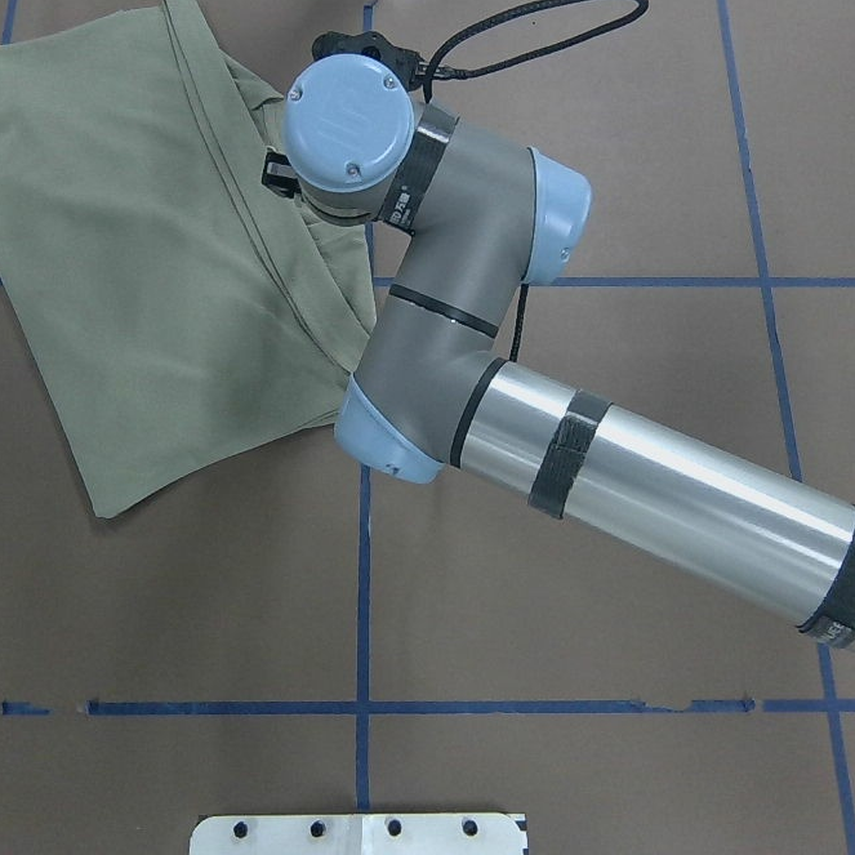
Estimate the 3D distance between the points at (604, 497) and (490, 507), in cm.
31.0
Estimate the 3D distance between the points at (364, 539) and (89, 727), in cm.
27.7
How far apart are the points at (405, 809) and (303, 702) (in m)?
0.119
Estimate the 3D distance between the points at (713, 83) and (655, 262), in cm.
23.8
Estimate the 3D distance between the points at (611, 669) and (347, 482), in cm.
28.0
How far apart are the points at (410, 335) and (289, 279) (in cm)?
36.3
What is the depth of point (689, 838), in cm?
72.6
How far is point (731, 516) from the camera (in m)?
0.494
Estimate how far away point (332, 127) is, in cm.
51.6
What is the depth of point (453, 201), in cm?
54.5
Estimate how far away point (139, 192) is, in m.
0.912
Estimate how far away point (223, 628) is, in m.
0.780
